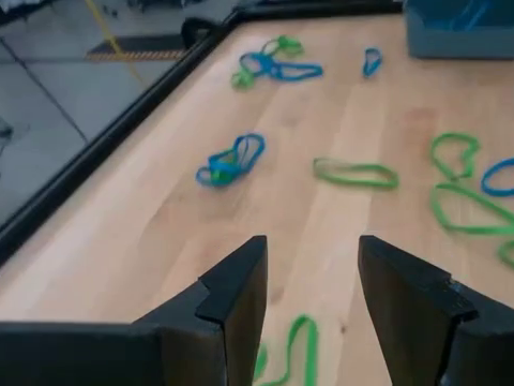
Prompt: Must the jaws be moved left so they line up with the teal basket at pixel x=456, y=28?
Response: no

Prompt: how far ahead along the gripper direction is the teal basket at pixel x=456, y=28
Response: I'd say 35.5cm.

